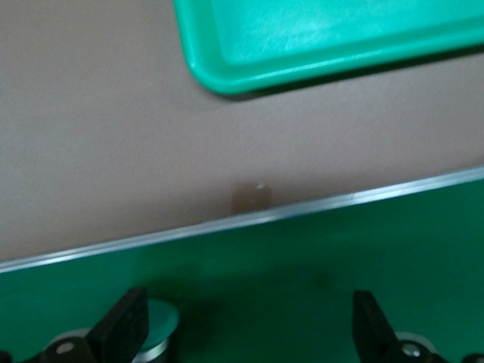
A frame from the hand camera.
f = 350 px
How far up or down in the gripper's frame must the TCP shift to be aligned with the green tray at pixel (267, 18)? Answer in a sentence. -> The gripper should go 6 inches up.
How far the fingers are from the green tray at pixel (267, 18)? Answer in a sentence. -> I'd put it at 7 inches.
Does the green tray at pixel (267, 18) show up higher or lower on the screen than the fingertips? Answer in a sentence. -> The green tray at pixel (267, 18) is higher in the camera image.
